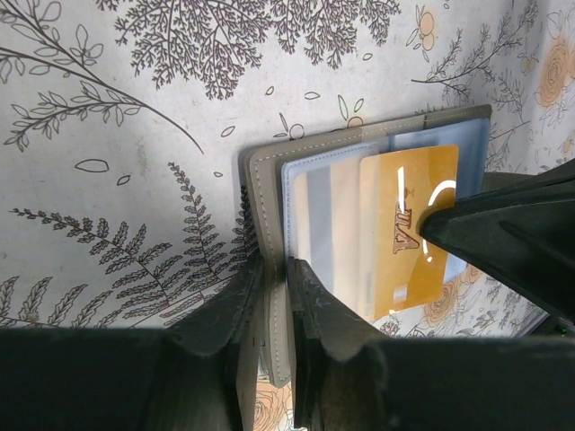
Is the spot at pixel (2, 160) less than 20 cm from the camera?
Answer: yes
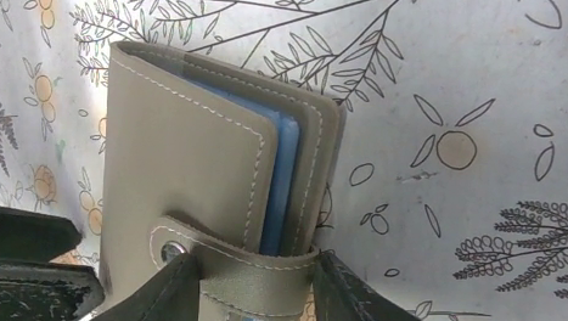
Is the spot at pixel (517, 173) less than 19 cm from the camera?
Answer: yes
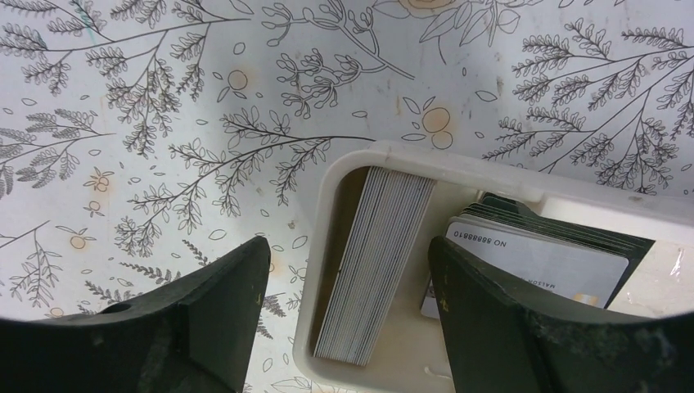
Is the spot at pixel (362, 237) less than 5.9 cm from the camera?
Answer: no
